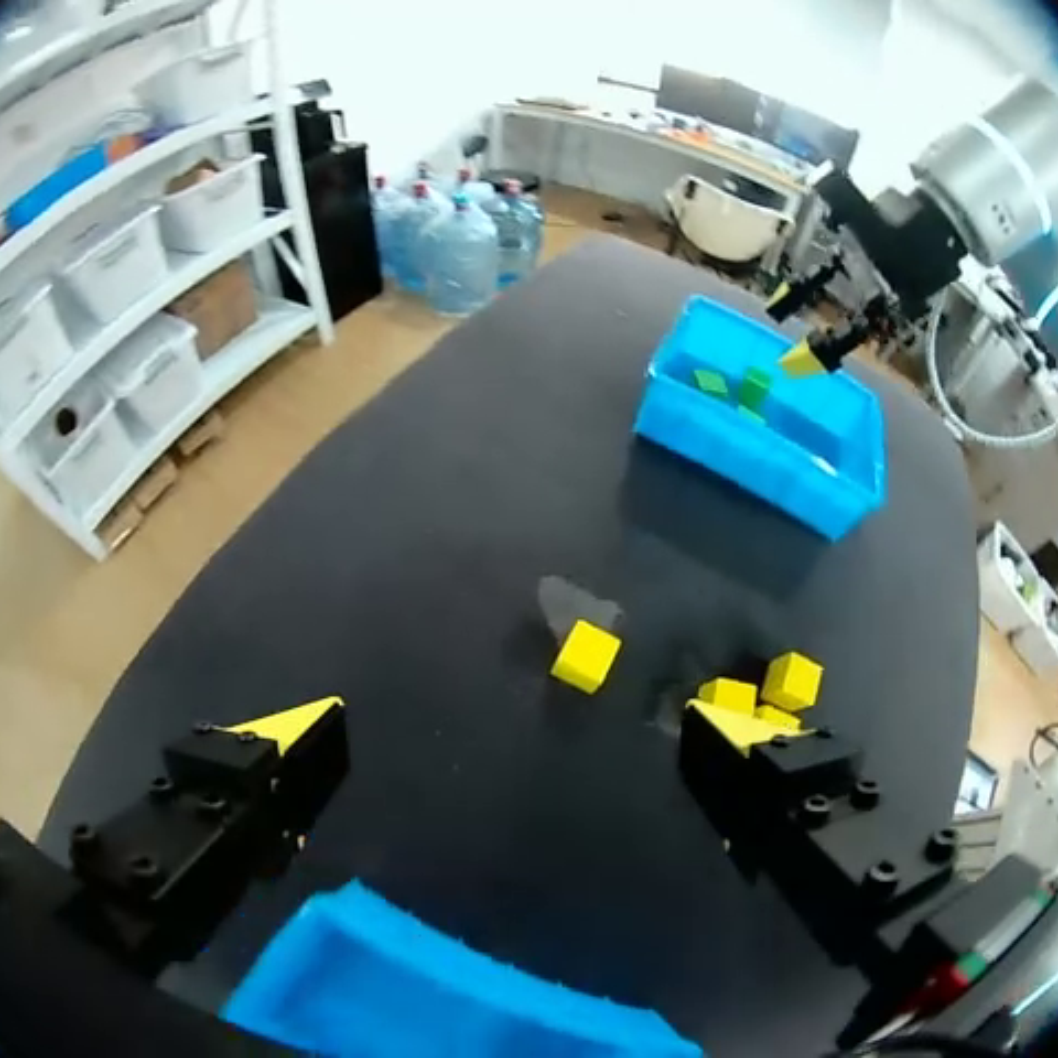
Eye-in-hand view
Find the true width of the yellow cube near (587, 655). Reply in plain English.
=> Around 3.2 cm across.
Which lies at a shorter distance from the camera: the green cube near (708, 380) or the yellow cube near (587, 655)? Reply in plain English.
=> It's the yellow cube.
